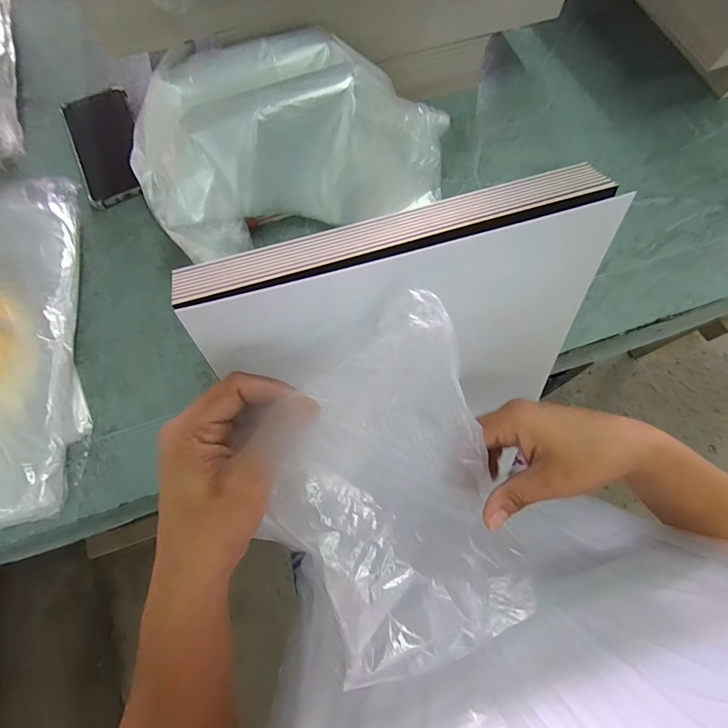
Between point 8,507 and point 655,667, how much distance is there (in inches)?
17.67

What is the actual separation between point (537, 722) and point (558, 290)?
0.236 meters

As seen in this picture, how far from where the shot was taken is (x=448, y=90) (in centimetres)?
47.3

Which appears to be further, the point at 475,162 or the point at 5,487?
the point at 475,162

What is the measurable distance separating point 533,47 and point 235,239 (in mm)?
475

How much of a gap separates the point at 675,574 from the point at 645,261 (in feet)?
1.025

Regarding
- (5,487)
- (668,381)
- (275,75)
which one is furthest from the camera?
(668,381)

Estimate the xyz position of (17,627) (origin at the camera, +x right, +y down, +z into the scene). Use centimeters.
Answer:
(-95.8, 72.9, 108.0)

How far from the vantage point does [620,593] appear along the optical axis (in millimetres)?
227

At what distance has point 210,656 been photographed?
0.748 feet

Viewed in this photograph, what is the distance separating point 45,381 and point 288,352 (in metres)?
0.295

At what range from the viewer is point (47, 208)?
16.97 inches

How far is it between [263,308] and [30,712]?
5.086 ft

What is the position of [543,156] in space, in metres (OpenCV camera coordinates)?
(0.212, -0.244, 0.460)

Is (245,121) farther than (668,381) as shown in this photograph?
No

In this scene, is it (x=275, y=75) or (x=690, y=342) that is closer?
(x=275, y=75)

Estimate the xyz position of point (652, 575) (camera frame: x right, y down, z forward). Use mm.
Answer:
(173, 127, 234)

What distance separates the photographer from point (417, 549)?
0.216 meters

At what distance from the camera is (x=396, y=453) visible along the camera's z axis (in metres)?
0.230

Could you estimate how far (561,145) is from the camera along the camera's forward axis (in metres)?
0.462

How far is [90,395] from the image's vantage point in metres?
0.379

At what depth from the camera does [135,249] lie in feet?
1.427

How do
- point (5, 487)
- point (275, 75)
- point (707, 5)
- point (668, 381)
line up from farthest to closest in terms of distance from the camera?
point (668, 381), point (707, 5), point (275, 75), point (5, 487)
